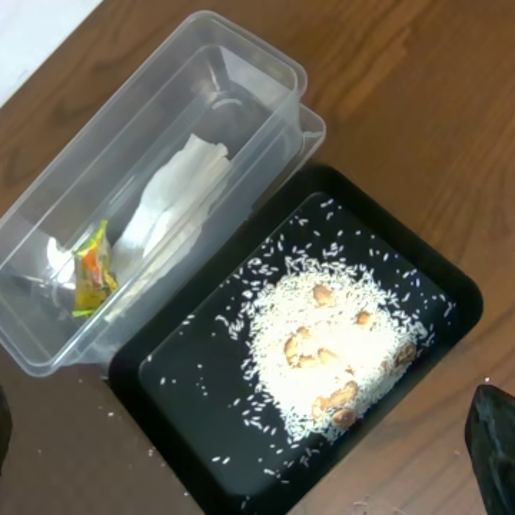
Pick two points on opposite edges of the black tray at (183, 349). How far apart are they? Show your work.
Physical span ≈ 28.6 cm
Edges: (170, 464), (405, 229)
Span in the image = √((405 - 170)² + (464 - 229)²) = 332 px
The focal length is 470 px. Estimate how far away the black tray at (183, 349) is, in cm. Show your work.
Distance from the camera = focal length × physical span / span in the image = 470 × 28.6 / 332 = 40.5 cm
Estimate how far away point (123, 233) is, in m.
0.449
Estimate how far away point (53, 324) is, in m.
0.448
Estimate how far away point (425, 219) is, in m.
0.409
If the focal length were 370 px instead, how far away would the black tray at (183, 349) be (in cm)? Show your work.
Distance from the camera = focal length × physical span / span in the image = 370 × 28.6 / 332 = 31.9 cm
